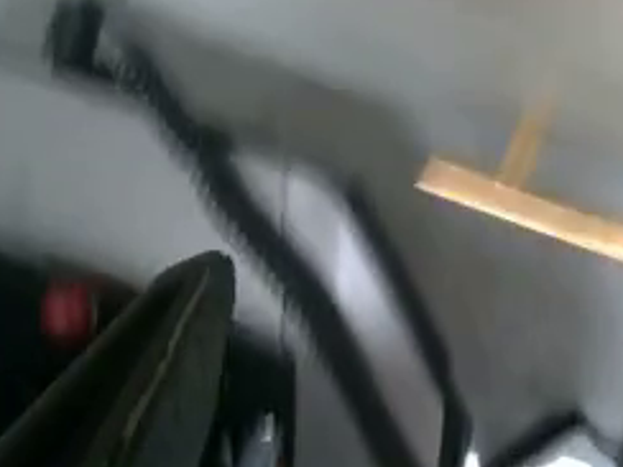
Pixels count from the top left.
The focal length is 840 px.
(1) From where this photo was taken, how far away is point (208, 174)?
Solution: Approx. 19.8 in.
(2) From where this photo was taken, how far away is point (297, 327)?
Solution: Approx. 19.3 in.
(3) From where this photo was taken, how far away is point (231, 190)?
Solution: Approx. 19.7 in.
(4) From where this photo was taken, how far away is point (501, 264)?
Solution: Approx. 27.7 in.
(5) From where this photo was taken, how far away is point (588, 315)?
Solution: Approx. 27.2 in.
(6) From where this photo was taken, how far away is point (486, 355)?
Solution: Approx. 28.3 in.
